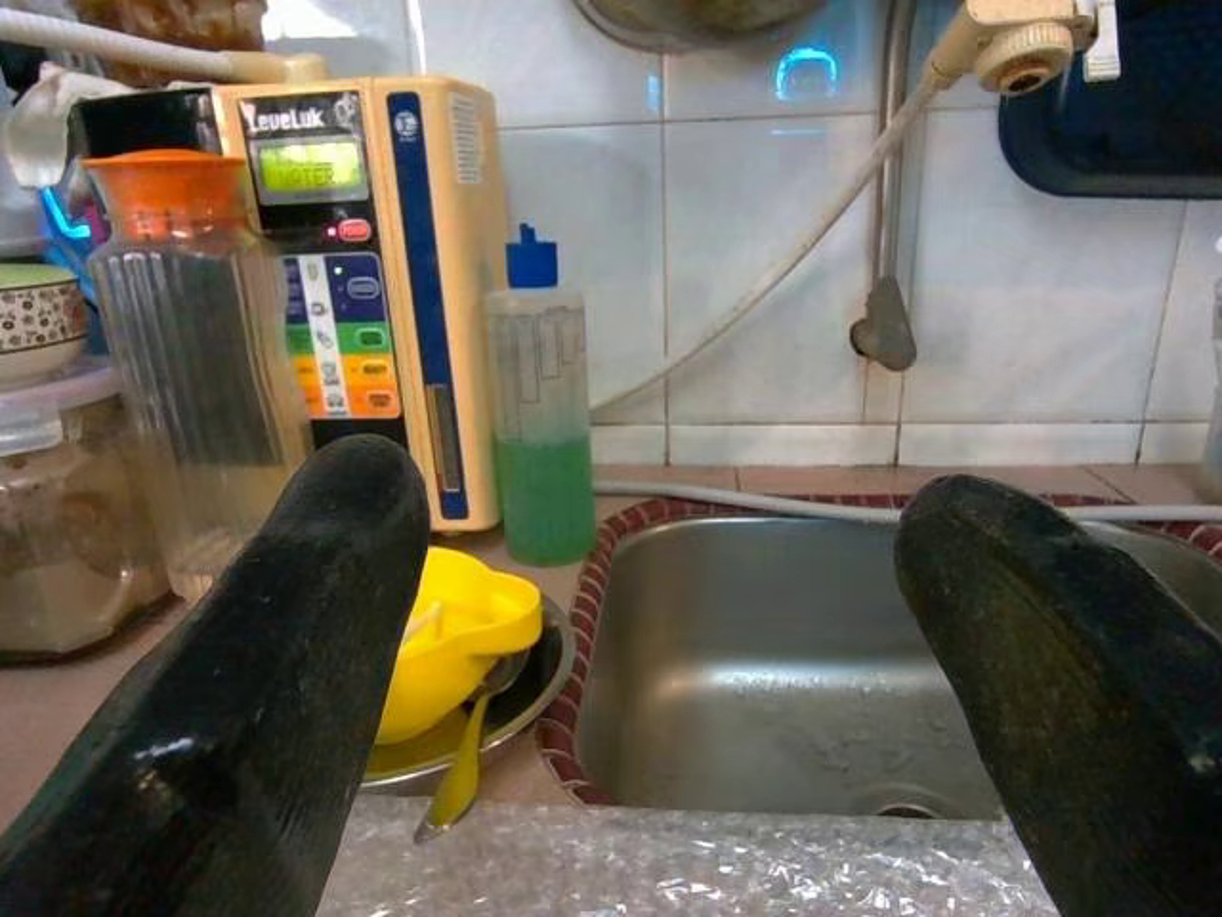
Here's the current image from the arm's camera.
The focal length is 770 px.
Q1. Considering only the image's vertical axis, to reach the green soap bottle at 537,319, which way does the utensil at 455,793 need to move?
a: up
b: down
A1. a: up

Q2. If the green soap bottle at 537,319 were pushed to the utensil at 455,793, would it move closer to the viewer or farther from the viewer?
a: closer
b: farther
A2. a: closer

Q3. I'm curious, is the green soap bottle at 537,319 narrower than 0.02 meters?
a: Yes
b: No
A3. b: No

